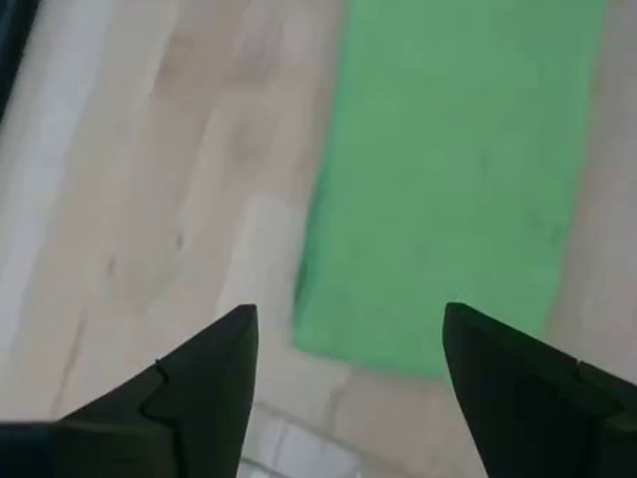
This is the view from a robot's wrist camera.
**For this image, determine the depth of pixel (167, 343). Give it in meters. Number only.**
0.306

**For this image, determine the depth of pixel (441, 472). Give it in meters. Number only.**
0.269

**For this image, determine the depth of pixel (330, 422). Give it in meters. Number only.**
0.283

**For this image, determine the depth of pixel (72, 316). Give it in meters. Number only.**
0.320

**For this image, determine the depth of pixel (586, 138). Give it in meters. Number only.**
0.268

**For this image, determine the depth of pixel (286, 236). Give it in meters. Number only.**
0.297

